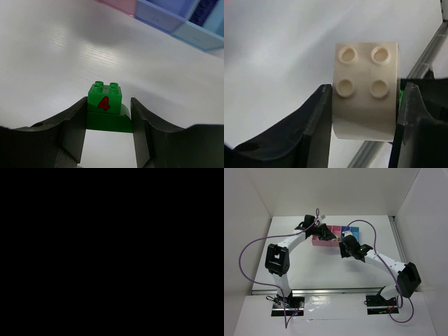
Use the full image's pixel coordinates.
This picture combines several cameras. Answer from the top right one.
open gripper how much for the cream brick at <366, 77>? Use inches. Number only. 1.1
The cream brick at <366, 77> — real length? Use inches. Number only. 1.9
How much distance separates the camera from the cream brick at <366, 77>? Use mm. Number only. 139
